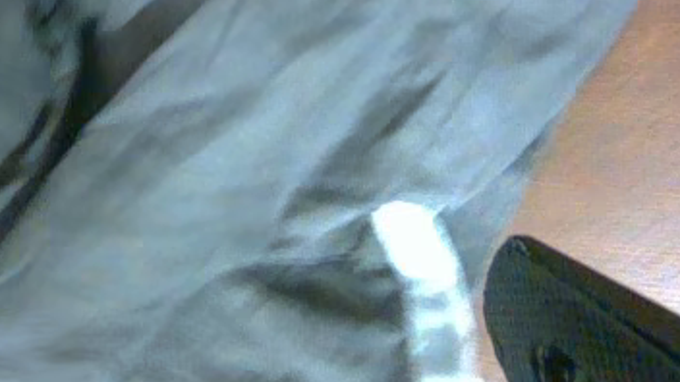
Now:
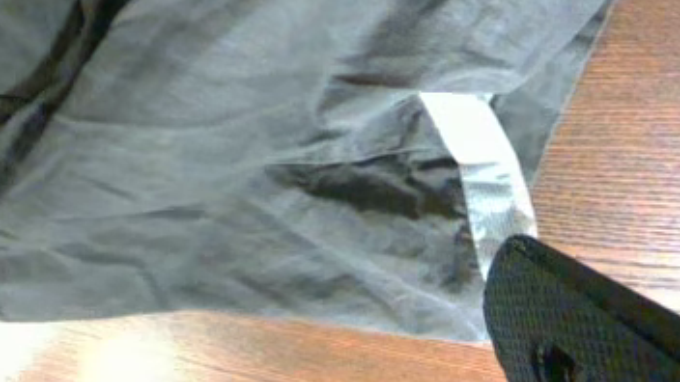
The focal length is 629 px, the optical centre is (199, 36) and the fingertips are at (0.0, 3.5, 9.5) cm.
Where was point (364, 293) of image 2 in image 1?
out of view
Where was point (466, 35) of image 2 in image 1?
[415, 162]
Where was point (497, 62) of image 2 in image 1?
[442, 187]
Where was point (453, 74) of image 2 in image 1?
[403, 195]
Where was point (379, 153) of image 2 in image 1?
[330, 259]
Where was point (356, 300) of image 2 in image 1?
out of view
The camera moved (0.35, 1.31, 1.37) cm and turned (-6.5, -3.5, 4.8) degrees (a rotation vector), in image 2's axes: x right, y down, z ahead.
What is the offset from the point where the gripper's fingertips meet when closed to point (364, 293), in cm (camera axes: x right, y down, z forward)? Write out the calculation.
In image 1: out of view, so can't triangulate
Estimated depth ≈ 27.5 cm
Right of the camera ≈ 7.3 cm
Down from the camera ≈ 11.4 cm
Offset = (right, down, depth) - fingertips = (7.3, 11.4, 27.5) - (0.0, 3.5, 9.5) = (7.3, 7.9, 18.0) cm
Between the fingers? no
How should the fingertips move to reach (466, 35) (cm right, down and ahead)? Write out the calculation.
In image 1: (415, 162)
Lens distortion: small
Without the rotation = (415, 162) rotated by (6.5, 3.5, -4.8) degrees = (462, 71)
Shift in y = 71 - 35 = 36 px
Pixels from centre = 71 - 36 = 35 px
Depth = (focal length × move down - pixels from centre × move ahead) / shift = (629 × 1.31 - 35 × 1.37) / 36 = (823.99 - 47.95) / 36 = 776.04 / 36 = 21.6 cm
Right of the camera = (x - centre x) × depth / focal length = (466 - 199) × 21.6 / 629 = 9.2 cm
Down from the camera = (y - centre y) × depth / focal length = (35 - 36) × 21.6 / 629 = 0.0 cm
Offset = (right, down, depth) - fingertips = (9.2, 0.0, 21.6) - (0.0, 3.5, 9.5) = (9.2, -3.5, 12.1) cm
Between the fingers? no
